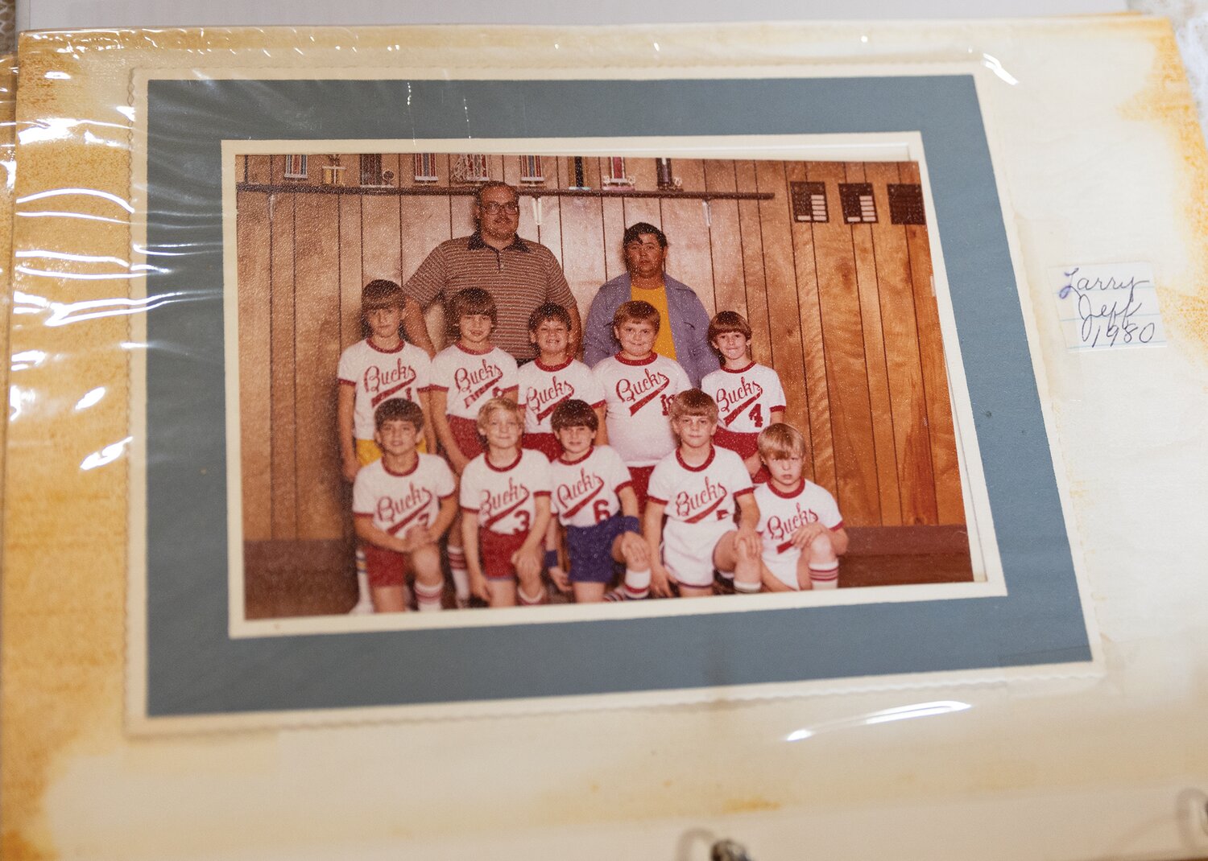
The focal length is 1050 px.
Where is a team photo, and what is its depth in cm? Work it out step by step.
Location: (585, 381)
Opposite edges: (241, 376), (947, 388)
Span in pixels = √((947 − 241)² + (388 − 376)²) = 706 px
Physical span ≈ 17.5 cm
Depth = focal length × physical span ÷ span in pixels = 1050 × 17.5 ÷ 706 = 26.0 cm
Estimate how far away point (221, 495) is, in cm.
24.7
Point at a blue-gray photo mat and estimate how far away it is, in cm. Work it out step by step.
Location: (580, 648)
Opposite edges: (145, 386), (1044, 430)
Span in pixels = √((1044 − 145)² + (430 − 386)²) = 900 px
Physical span ≈ 21.7 cm
Depth = focal length × physical span ÷ span in pixels = 1050 × 21.7 ÷ 900 = 25.3 cm
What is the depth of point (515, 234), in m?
0.266
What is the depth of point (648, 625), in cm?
24.7
